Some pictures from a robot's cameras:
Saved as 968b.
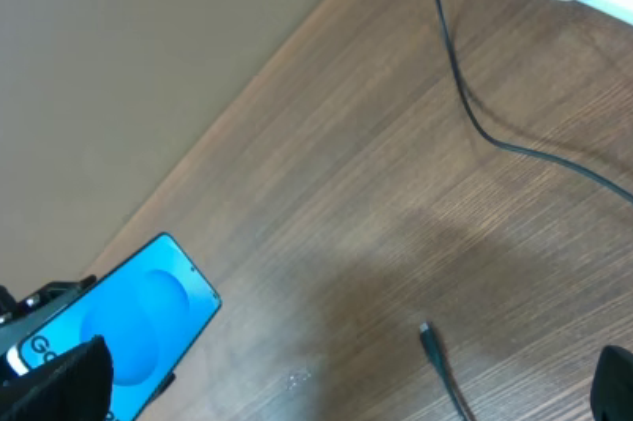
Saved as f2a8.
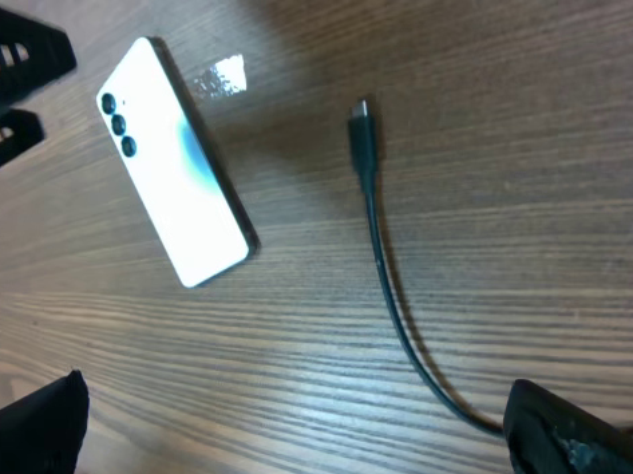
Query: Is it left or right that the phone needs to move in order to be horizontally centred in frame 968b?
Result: right
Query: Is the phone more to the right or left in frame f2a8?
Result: left
